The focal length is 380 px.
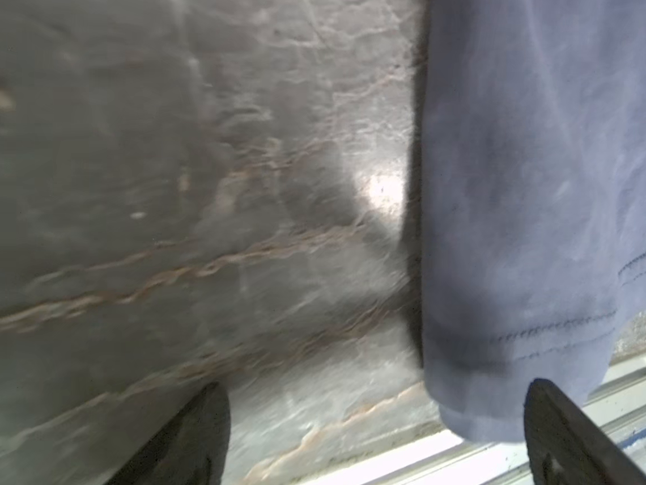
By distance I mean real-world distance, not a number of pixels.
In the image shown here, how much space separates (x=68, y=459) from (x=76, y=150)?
6.6cm

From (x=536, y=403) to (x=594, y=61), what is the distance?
0.076 meters

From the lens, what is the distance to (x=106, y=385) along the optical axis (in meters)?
0.094

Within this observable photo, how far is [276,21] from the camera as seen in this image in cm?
7.2

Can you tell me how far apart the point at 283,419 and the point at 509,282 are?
0.231 feet

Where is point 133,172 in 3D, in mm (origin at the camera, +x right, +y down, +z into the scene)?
(-35, -13, 77)

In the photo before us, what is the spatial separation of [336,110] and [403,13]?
25mm

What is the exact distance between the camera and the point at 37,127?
7.1 centimetres

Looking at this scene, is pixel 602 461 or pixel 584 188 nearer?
pixel 602 461

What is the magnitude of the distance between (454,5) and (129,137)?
68 millimetres

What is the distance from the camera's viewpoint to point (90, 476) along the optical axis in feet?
0.336

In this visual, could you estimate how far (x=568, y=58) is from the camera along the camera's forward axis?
7.9cm

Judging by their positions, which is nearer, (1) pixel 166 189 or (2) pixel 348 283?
(1) pixel 166 189

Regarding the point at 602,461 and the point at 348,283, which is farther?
the point at 348,283

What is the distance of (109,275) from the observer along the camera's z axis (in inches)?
3.32

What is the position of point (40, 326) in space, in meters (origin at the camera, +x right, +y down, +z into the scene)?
(-0.054, 0.014, 0.085)

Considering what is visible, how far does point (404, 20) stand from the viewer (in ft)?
0.253

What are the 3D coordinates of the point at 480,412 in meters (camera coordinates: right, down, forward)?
(0.045, 0.044, 0.106)

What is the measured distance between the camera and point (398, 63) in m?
0.081

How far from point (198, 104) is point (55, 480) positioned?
8.5 cm

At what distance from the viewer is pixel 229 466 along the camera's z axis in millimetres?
114
